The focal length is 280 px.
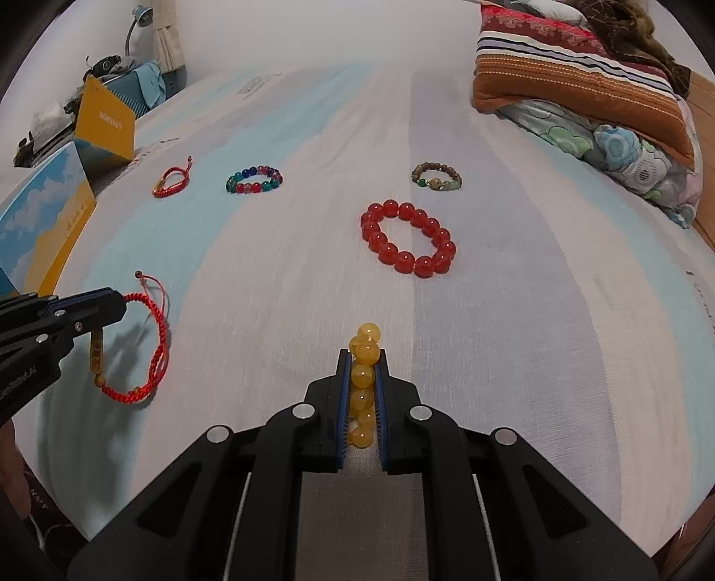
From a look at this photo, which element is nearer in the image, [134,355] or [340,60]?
[134,355]

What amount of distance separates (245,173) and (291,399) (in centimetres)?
25.5

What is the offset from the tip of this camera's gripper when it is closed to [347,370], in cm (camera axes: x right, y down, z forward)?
(-0.8, -0.7, -2.9)

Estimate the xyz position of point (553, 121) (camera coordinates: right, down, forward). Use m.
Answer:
(0.490, -0.441, 0.489)

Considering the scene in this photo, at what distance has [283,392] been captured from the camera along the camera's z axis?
0.421 ft

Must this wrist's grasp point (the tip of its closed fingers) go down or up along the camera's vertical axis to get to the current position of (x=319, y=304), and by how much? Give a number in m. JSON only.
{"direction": "up", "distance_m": 0.028}

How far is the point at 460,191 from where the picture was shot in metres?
0.261

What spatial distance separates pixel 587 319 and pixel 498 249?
0.095 metres

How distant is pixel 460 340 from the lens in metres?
0.152

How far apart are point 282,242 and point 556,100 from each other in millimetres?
744

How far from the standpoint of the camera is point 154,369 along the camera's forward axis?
0.123 metres

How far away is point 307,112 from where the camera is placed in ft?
1.541

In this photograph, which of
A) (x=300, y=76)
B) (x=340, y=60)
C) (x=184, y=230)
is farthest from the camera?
(x=340, y=60)

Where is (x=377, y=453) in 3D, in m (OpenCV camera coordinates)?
(0.006, 0.075, 0.112)

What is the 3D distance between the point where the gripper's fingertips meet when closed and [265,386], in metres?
0.054

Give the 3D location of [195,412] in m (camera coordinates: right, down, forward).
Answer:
(-0.090, 0.064, 0.115)

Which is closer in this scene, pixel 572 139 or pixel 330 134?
pixel 330 134

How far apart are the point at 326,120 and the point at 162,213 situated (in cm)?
33.8

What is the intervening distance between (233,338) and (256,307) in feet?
0.081

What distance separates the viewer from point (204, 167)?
0.295 meters

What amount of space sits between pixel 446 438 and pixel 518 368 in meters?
0.105

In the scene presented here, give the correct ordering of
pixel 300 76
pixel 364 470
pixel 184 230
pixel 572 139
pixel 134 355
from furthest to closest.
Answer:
pixel 300 76
pixel 572 139
pixel 184 230
pixel 134 355
pixel 364 470

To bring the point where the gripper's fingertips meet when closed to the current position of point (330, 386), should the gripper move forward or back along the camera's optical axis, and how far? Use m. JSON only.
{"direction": "back", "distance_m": 0.042}

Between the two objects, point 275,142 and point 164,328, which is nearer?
point 164,328

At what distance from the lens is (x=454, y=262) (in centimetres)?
19.2

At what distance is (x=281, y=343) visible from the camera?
0.478 feet

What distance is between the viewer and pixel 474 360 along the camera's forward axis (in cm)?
14.4
